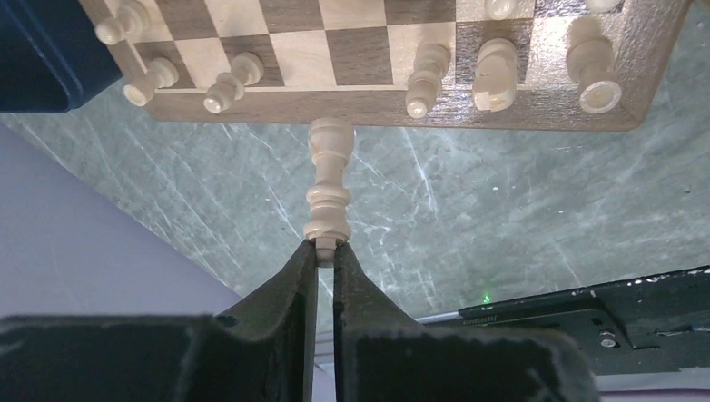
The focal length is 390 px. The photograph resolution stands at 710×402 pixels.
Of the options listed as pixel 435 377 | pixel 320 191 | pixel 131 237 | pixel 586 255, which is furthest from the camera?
pixel 131 237

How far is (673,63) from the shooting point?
0.179 meters

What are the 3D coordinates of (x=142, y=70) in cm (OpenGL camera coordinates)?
(-13.2, 8.1, -23.7)

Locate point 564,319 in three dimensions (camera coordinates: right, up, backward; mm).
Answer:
(172, -98, -325)

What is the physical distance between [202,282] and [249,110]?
312mm

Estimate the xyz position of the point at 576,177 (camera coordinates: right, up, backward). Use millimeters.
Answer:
(132, 14, -234)

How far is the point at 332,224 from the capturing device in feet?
0.425

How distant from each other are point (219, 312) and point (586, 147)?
1.419 feet

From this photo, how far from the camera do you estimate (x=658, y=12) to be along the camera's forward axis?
14.6 centimetres

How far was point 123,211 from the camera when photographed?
432 millimetres

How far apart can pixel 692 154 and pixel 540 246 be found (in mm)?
105

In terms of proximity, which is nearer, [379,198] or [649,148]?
[649,148]

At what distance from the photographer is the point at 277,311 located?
79mm

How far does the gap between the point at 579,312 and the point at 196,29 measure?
335 mm

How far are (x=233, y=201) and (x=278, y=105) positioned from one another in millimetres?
149

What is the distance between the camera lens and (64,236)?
392mm

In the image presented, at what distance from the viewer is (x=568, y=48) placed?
0.535 ft

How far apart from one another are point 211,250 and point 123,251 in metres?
0.098

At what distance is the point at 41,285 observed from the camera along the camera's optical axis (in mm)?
370

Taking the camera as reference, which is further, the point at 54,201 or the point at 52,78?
the point at 54,201

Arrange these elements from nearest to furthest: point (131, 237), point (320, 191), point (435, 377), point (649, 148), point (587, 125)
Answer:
point (435, 377)
point (320, 191)
point (587, 125)
point (649, 148)
point (131, 237)

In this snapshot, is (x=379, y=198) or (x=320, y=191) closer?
(x=320, y=191)

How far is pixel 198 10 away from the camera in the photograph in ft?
0.649
